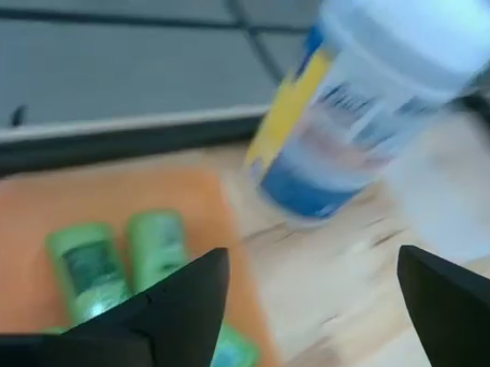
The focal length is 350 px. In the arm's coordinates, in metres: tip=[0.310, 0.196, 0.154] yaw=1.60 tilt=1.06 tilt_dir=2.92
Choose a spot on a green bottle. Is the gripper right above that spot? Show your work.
Green bottle: pixel (84, 253)
Where the gripper would land: (228, 342)
Gap right in the image ~ -0.088 m
Gap up in the image ~ 0.050 m
Image right, in the arm's axes = (cos(yaw), sin(yaw)) = (cos(1.60), sin(1.60)) = (-0.029, 1.000)
Image up, in the arm's axes = (-sin(yaw), cos(yaw)) = (-1.000, -0.029)
Move = gap right * image right + gap up * image up = -0.088 * (-0.029, 1.000) + 0.050 * (-1.000, -0.029) = (-0.047, -0.089) m
Goal = tip + move = (0.310, 0.196) + (-0.047, -0.089) = (0.263, 0.107) m
Distance to move = sqrt((-0.047)**2 + (-0.089)**2) = 0.101 m
Lined up (within 0.02 m)? 0.101 >= 0.02, so no
